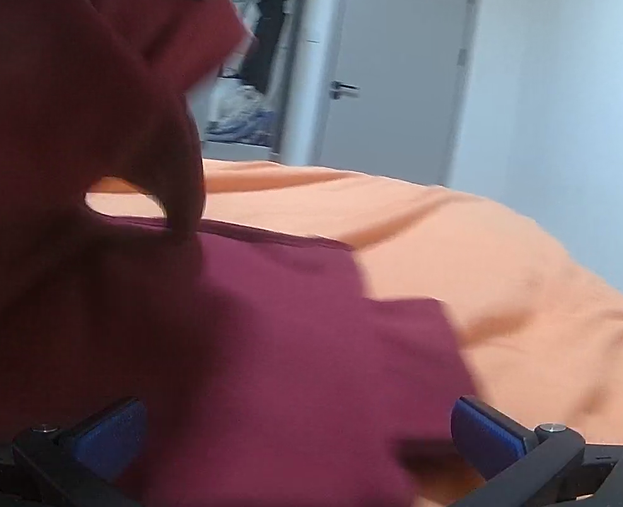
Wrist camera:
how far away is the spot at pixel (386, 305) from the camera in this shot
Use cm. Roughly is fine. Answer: 30cm
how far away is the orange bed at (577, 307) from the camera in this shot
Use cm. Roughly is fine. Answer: 40cm
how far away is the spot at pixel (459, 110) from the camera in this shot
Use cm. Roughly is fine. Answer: 286cm
